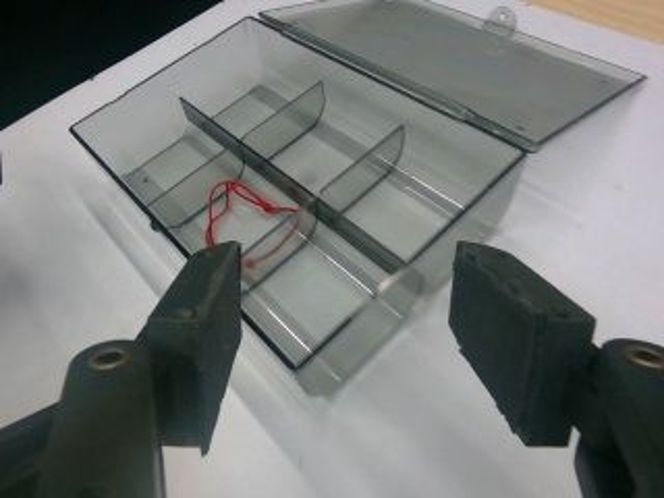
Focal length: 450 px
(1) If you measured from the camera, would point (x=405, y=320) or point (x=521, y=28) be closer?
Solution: point (x=405, y=320)
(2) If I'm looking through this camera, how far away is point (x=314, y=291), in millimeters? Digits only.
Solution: 198
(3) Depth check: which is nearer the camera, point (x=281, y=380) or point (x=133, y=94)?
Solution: point (x=281, y=380)
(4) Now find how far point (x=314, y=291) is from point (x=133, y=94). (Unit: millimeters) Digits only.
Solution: 141
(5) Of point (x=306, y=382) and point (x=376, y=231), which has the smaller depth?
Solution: point (x=306, y=382)
